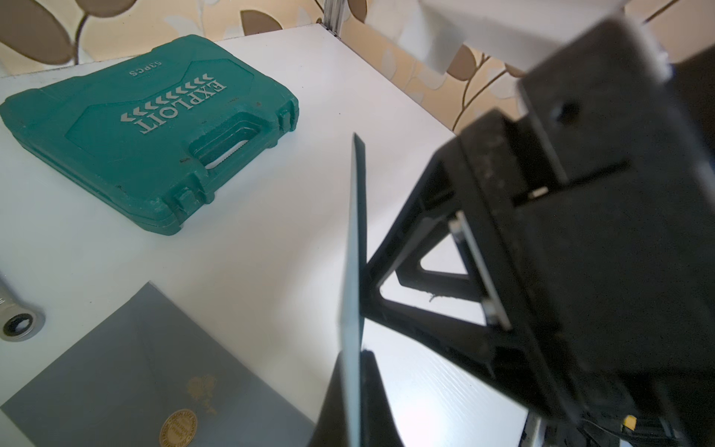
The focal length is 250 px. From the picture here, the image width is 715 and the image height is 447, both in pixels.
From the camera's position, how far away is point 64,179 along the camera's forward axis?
0.884 ft

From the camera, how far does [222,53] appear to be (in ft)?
1.173

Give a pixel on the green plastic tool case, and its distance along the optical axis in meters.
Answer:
(146, 127), 0.265 meters

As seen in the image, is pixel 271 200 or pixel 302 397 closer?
pixel 302 397

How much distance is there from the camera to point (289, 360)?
0.239m

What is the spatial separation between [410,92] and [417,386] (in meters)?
0.585

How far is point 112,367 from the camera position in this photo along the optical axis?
0.673 ft

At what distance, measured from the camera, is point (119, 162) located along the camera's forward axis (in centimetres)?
23.9

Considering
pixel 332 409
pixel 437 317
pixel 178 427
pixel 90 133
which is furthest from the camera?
pixel 90 133

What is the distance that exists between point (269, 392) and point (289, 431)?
0.113 ft

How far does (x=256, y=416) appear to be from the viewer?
0.698 feet

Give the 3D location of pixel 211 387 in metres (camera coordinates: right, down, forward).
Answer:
(-0.125, 0.133, 0.215)

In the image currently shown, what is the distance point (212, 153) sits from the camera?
308 mm

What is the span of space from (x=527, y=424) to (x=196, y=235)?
0.405 meters

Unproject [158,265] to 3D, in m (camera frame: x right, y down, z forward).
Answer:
(-0.199, 0.040, 0.251)

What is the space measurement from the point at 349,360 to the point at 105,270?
283 millimetres

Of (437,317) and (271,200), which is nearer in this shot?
(437,317)

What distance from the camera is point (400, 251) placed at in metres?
0.104
